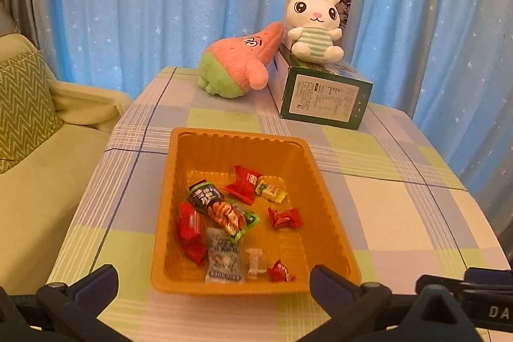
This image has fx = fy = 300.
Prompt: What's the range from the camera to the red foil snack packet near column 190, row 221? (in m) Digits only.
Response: 0.326

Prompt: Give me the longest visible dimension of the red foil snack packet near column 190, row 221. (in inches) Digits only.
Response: 2.8

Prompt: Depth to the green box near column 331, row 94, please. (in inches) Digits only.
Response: 23.2

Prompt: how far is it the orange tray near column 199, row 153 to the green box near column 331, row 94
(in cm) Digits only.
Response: 34.7

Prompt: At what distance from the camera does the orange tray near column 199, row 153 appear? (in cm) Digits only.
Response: 45.7

